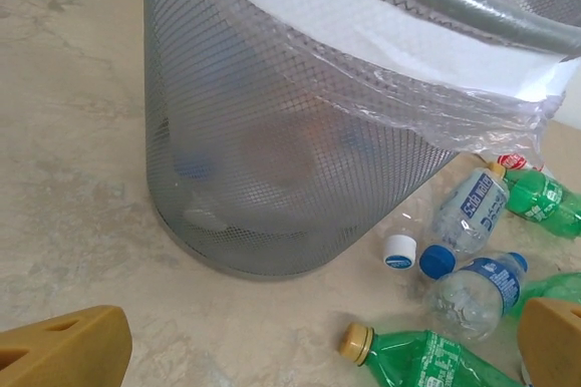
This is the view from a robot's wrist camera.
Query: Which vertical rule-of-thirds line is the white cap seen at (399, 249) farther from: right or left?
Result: Left.
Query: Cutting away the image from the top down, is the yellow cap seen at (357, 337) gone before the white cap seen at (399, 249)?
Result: No.
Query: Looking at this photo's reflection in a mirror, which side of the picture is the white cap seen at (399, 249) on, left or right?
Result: Left.
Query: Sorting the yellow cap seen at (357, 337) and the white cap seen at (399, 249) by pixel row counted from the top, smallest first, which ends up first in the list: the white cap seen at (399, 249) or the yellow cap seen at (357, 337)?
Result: The white cap.
